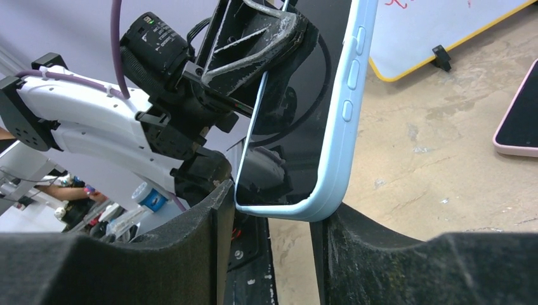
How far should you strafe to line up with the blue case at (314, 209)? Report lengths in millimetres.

Right 15 millimetres

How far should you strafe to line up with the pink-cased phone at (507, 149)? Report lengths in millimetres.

Right 237 millimetres

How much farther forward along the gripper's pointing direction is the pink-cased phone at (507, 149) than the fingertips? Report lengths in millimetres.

96 millimetres

